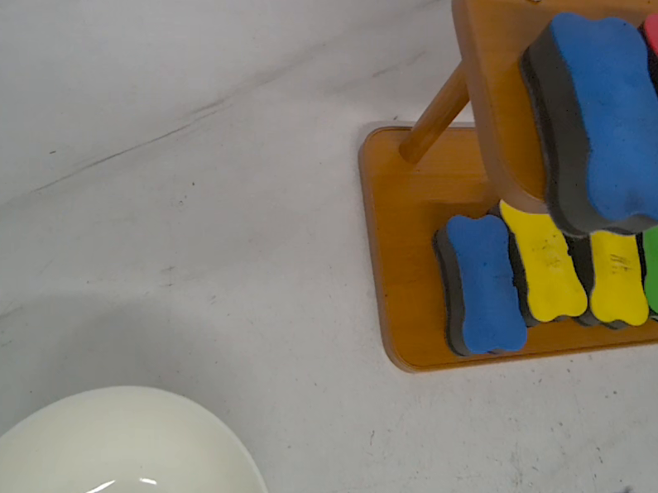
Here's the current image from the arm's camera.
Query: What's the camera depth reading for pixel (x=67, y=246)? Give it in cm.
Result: 28.1 cm
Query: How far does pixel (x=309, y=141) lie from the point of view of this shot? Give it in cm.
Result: 33.0 cm
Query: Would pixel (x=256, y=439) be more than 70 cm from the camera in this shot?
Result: No
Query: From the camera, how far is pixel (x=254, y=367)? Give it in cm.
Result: 28.9 cm
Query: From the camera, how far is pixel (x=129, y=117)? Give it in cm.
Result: 30.7 cm
